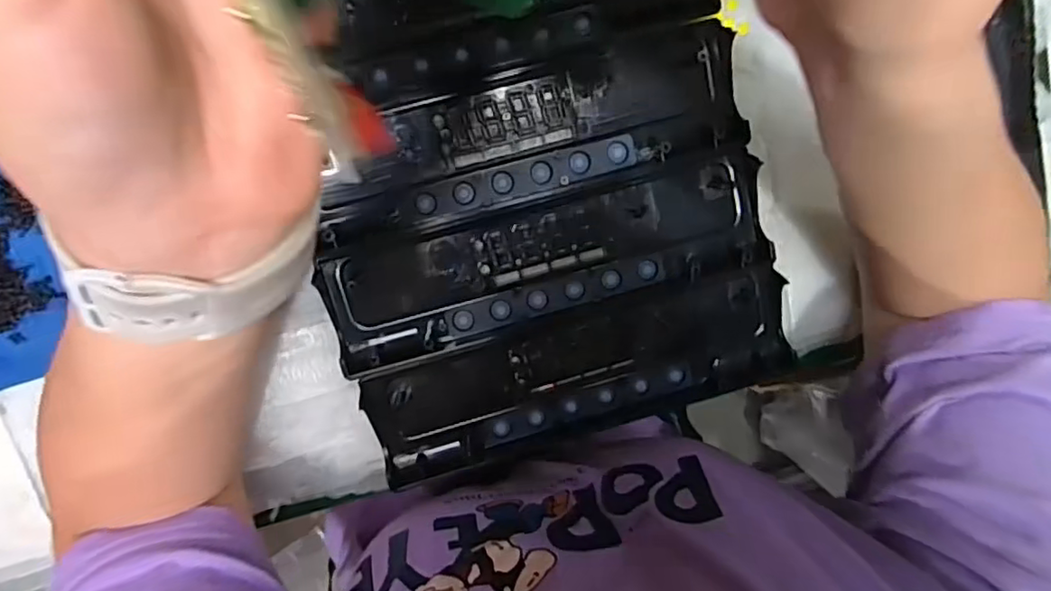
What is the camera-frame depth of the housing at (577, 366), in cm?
35.1
